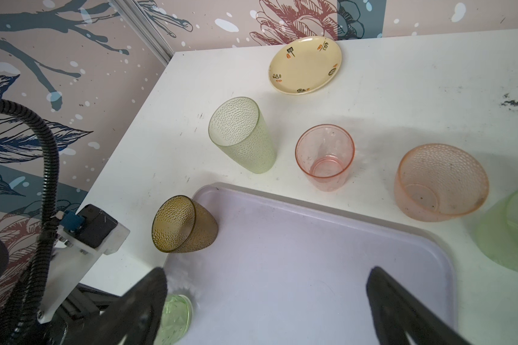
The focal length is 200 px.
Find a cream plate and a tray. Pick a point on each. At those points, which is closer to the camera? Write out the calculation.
Cream plate: pixel (305, 64), depth ≈ 43.9 cm
Tray: pixel (273, 286), depth ≈ 28.3 cm
Comparison: 28.3 < 43.9
Closer: tray
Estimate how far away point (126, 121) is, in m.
0.625
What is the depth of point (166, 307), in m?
0.264
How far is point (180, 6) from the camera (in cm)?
53.0
